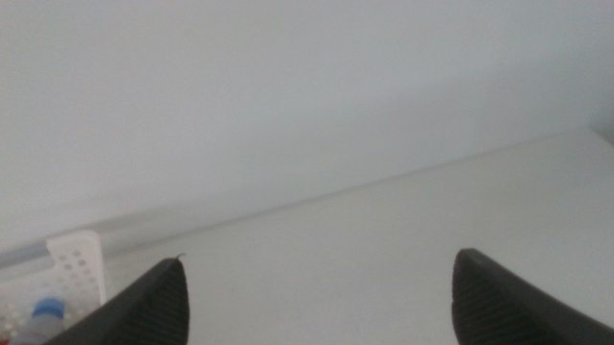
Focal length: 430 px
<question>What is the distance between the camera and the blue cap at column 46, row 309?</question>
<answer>about 529 millimeters</answer>
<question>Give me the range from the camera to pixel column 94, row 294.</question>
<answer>about 555 millimeters</answer>
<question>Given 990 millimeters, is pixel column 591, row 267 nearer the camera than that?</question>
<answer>yes</answer>
